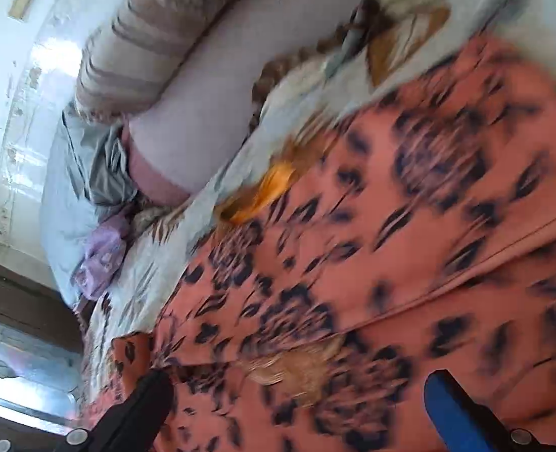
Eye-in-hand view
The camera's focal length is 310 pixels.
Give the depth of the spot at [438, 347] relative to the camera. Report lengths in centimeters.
9.8 cm
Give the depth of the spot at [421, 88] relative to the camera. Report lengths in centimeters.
16.5 cm
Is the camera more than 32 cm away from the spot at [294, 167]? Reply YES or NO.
NO
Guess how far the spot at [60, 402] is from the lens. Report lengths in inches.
32.6 in
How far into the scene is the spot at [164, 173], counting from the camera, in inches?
20.6 in
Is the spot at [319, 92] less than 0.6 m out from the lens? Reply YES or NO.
YES
